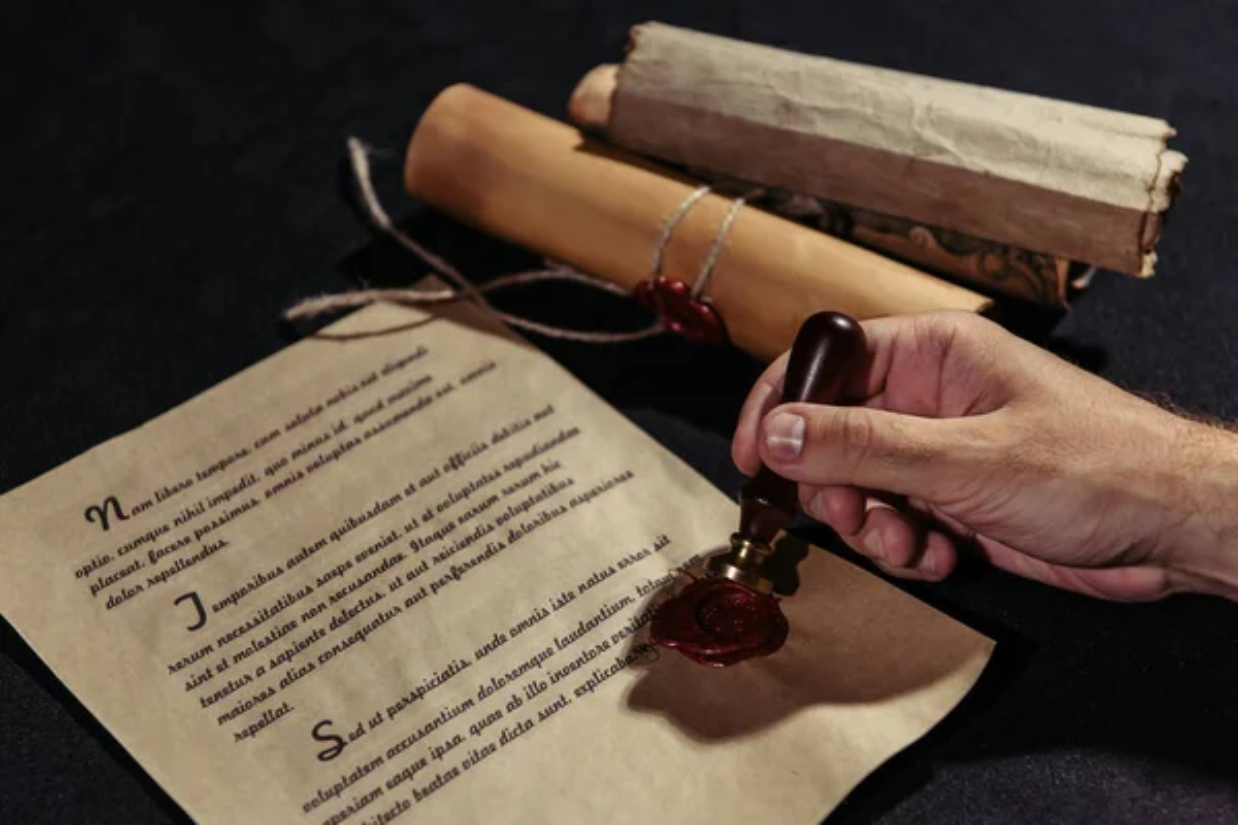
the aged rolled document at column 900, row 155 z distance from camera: 68 cm
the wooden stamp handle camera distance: 60 cm
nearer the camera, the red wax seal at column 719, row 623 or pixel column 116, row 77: The red wax seal at column 719, row 623
